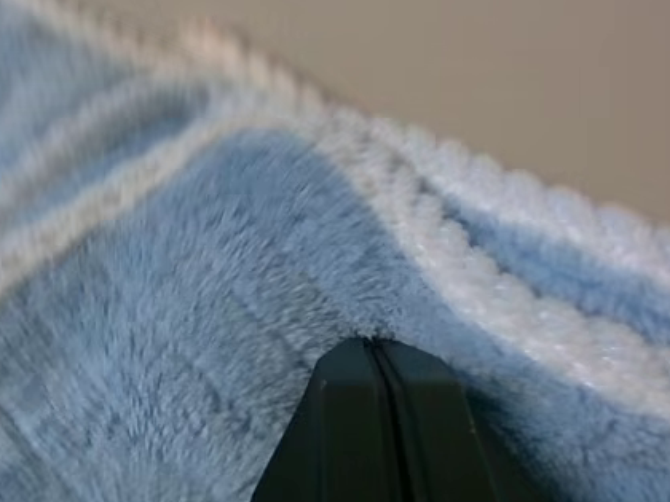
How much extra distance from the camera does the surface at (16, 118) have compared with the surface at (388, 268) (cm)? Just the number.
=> 2.2
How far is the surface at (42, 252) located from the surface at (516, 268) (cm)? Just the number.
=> 7.3
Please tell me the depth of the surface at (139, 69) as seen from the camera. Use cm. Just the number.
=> 11.8
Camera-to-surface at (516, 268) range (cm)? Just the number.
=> 9.6
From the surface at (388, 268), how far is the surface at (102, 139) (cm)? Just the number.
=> 5.6
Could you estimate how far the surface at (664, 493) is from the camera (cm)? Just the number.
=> 7.7
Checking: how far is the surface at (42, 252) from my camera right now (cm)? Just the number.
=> 9.7
